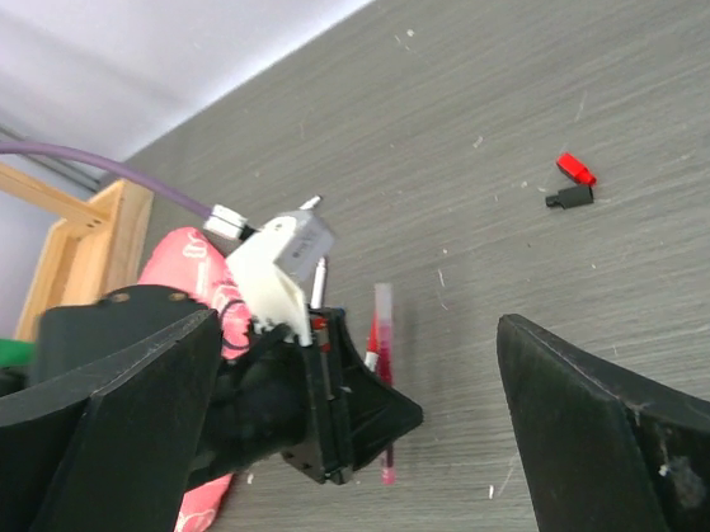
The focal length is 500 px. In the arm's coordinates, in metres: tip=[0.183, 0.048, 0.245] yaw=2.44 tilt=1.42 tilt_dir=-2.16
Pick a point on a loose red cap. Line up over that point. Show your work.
Loose red cap: pixel (576, 168)
Spot straight below the gripper: (573, 439)
Error right in the image ≈ 0.043 m
Error up in the image ≈ 0.194 m
Image right, in the arm's axes = (cos(yaw), sin(yaw)) = (cos(2.44), sin(2.44)) = (-0.764, 0.645)
Image up, in the arm's axes = (-sin(yaw), cos(yaw)) = (-0.645, -0.764)
Move = error right × image right + error up × image up = 0.043 × (-0.764, 0.645) + 0.194 × (-0.645, -0.764) = (-0.158, -0.120) m
Target = tip + move = (0.183, 0.048) + (-0.158, -0.120) = (0.025, -0.072) m
Length of the move = √((-0.158)² + (-0.120)²) = 0.198 m
Lined up to begin with (within 0.02 m)? 0.198 ≥ 0.02, so no
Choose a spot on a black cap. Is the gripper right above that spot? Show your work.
Black cap: pixel (569, 197)
Spot straight below the gripper: (573, 439)
Error right in the image ≈ 0.033 m
Error up in the image ≈ 0.172 m
Image right, in the arm's axes = (cos(yaw), sin(yaw)) = (cos(2.44), sin(2.44)) = (-0.764, 0.645)
Image up, in the arm's axes = (-sin(yaw), cos(yaw)) = (-0.645, -0.764)
Move = error right × image right + error up × image up = 0.033 × (-0.764, 0.645) + 0.172 × (-0.645, -0.764) = (-0.136, -0.110) m
Target = tip + move = (0.183, 0.048) + (-0.136, -0.110) = (0.047, -0.062) m
Length of the move = √((-0.136)² + (-0.110)²) = 0.175 m
Lined up (within 0.02 m)? 0.175 ≥ 0.02, so no
